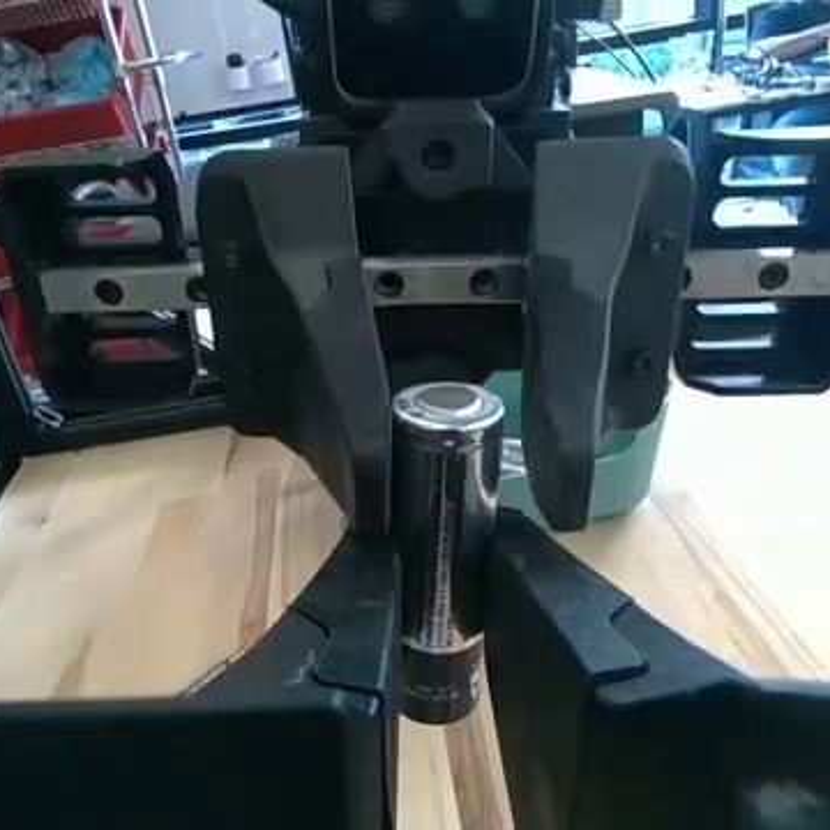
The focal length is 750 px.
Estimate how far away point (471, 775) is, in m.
0.319
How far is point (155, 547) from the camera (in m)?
0.499
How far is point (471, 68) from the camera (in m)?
0.161
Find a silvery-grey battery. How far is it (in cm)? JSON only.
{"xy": [450, 413], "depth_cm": 9.3}
